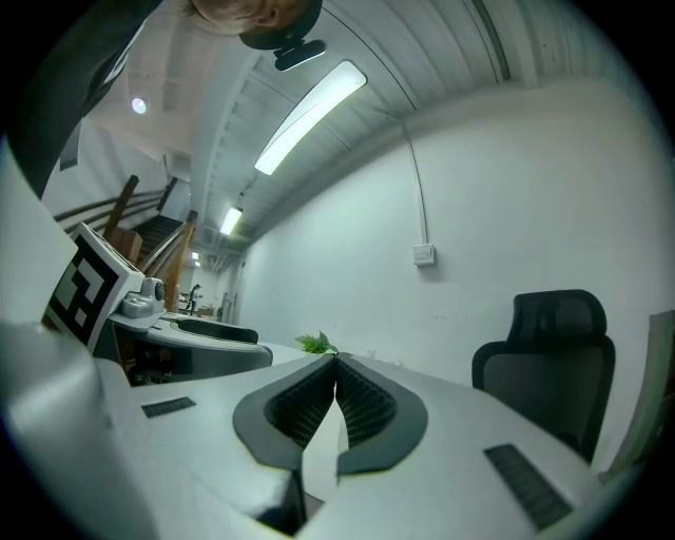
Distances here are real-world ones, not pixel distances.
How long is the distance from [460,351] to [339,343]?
611mm

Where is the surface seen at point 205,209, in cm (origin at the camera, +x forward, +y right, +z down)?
(225.9, -238.2, -106.8)

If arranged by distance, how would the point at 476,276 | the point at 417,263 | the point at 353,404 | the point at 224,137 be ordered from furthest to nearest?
the point at 224,137 → the point at 417,263 → the point at 476,276 → the point at 353,404

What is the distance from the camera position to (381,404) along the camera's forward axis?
0.060 metres

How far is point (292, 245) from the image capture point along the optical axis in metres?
1.536

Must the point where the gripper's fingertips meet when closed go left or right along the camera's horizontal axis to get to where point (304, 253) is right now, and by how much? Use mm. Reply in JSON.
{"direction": "left", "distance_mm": 287}

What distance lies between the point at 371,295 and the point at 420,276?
0.264 m

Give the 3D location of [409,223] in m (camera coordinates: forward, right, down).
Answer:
(0.754, 0.364, -0.234)

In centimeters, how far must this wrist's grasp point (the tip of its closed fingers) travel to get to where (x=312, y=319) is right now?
102.3

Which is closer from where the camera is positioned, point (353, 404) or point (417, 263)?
point (353, 404)

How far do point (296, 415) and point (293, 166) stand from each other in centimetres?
192.3

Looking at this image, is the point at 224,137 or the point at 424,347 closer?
the point at 424,347

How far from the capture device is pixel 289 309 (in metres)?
1.298

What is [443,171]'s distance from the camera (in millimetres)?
665

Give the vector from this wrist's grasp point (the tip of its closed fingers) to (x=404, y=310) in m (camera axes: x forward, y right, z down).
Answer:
(0.565, 0.304, 0.134)

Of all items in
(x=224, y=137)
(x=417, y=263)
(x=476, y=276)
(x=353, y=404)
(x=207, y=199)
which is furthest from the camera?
(x=207, y=199)

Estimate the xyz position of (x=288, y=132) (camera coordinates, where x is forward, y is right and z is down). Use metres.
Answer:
(1.036, -0.408, -1.121)

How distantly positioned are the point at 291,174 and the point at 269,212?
906 mm

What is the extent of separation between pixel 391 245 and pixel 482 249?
1.384 feet

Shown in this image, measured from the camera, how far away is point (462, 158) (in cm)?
59.7

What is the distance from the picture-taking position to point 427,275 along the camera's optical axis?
2.086 ft

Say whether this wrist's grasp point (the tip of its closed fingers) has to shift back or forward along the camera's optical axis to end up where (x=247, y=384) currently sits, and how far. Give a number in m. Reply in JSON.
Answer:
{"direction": "back", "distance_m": 0.046}

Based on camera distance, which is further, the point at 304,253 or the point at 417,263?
the point at 304,253

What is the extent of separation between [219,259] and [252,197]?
232.6 centimetres

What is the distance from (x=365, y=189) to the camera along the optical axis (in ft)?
3.386

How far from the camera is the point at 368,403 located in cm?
6.9

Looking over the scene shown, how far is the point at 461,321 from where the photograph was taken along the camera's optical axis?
0.494m
